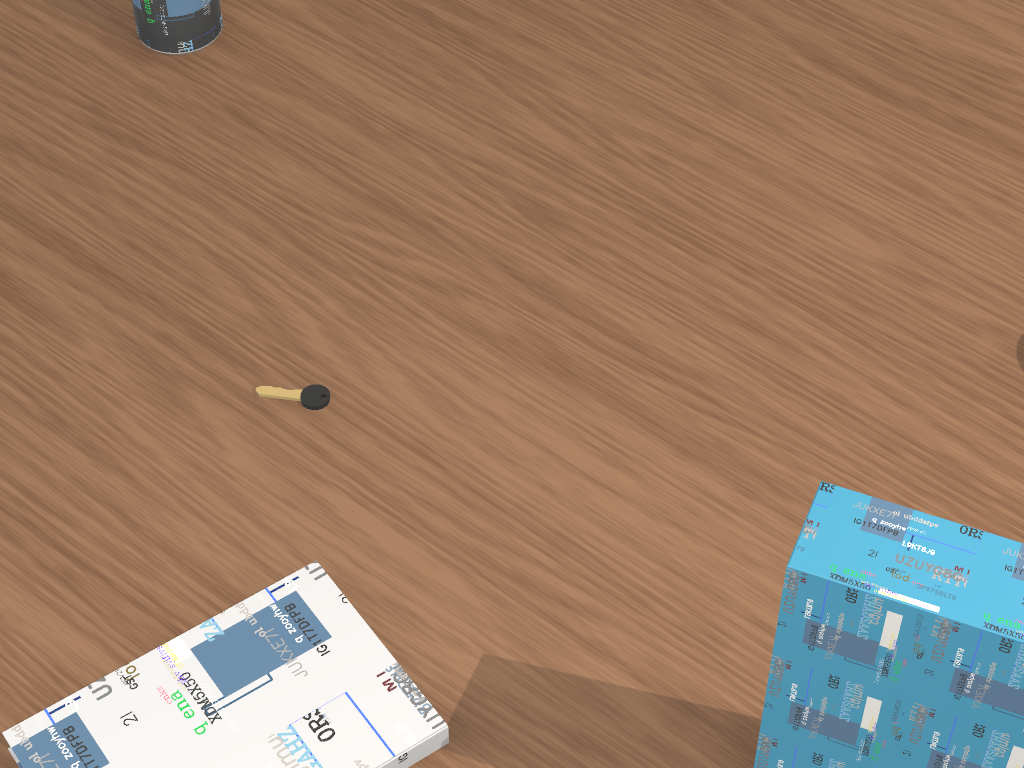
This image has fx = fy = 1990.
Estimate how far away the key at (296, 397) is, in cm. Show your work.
Actual span ≈ 4.5 cm
Edge pixels: (260, 397), (329, 397)
Apparent span = 329 − 260 = 69 px
Depth = focal length × actual span / apparent span = 1990 × 4.5 / 69 = 129.8 cm
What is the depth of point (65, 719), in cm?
112.1
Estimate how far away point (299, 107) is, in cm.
149.5
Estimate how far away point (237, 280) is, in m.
1.375
